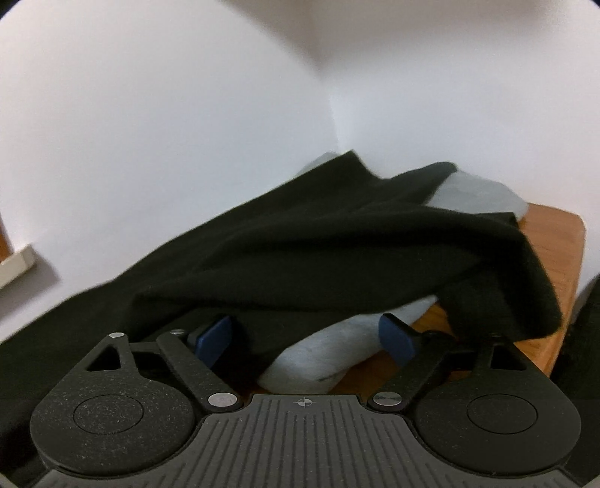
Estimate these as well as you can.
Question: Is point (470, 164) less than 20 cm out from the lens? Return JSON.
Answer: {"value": false}

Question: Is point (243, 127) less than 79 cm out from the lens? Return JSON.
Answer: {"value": true}

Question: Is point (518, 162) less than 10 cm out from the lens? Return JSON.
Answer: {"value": false}

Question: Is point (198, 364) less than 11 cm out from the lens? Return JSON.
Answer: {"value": true}

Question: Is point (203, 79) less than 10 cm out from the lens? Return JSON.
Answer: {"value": false}

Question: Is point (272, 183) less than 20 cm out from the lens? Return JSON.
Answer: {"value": false}

